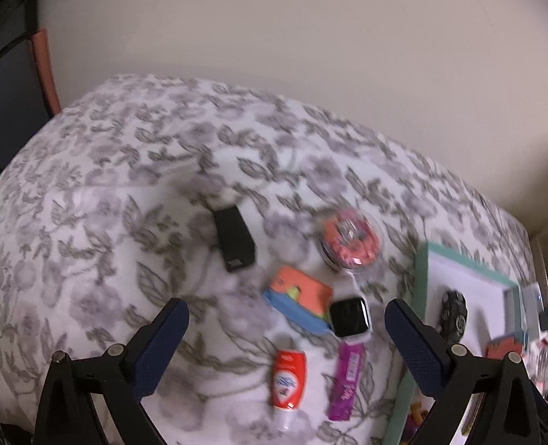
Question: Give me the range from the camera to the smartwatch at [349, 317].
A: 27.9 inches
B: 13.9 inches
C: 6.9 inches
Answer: C: 6.9 inches

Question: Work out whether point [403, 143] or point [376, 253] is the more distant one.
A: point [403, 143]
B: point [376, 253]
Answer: A: point [403, 143]

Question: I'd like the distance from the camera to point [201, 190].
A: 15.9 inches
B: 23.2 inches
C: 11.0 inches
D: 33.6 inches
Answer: C: 11.0 inches

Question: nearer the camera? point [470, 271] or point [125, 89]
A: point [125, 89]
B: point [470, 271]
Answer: B: point [470, 271]

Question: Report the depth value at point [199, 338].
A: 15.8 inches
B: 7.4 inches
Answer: B: 7.4 inches

